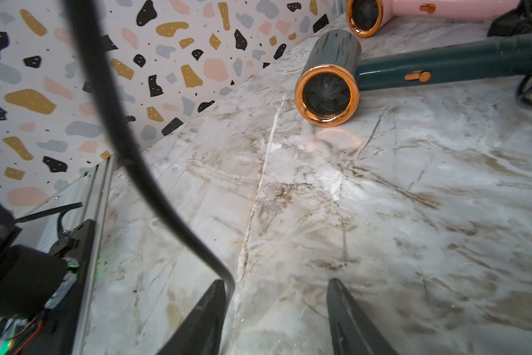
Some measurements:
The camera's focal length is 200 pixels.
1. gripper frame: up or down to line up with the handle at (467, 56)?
up
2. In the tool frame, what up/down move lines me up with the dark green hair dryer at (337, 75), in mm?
up: 82 millimeters
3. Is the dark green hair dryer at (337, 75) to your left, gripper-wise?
no
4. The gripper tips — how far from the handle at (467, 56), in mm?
265 millimeters
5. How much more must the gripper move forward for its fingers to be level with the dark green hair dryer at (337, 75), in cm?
18.0 centimeters
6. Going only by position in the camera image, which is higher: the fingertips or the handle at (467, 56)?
the handle at (467, 56)
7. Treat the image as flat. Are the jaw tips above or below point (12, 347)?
above
